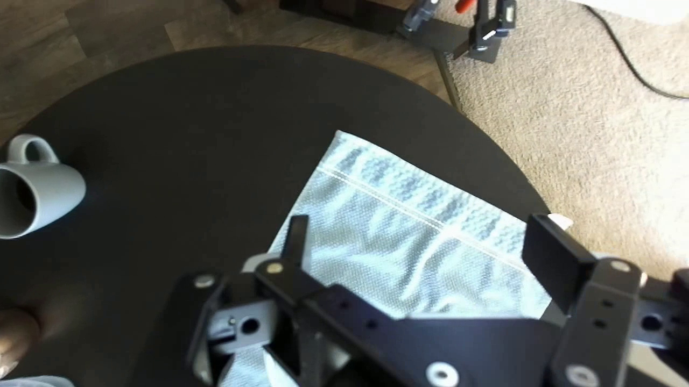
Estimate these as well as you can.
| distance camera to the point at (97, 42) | 4.1 feet. |
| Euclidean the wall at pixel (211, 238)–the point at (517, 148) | Not in this picture. |
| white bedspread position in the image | No white bedspread in view. |
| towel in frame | 1. |
